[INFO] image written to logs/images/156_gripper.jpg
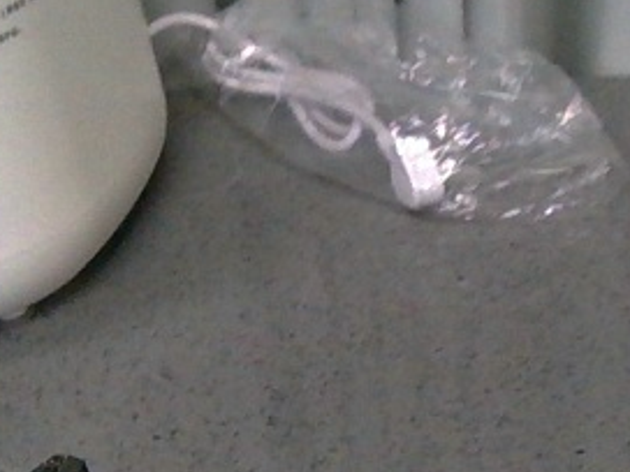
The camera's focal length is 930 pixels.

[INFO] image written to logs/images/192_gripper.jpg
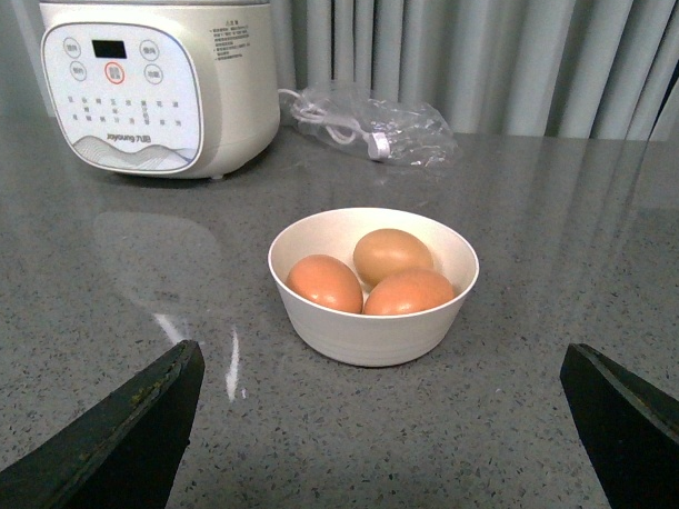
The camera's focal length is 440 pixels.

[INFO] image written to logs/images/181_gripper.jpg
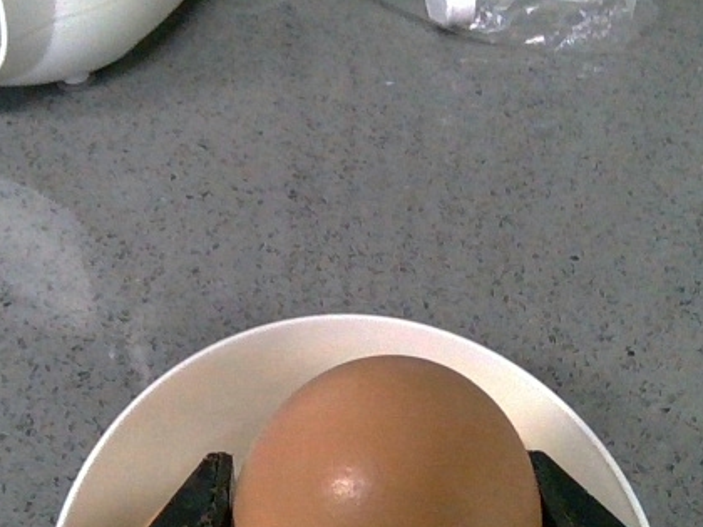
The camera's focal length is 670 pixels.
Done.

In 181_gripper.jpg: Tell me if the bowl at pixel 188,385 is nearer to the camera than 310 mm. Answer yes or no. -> Yes.
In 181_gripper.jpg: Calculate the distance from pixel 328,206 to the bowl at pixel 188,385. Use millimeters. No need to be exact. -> I'd say 126 mm.
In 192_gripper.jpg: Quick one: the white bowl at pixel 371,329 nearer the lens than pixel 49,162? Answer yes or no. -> Yes.
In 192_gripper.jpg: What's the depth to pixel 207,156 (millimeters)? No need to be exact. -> 418 mm from the camera.
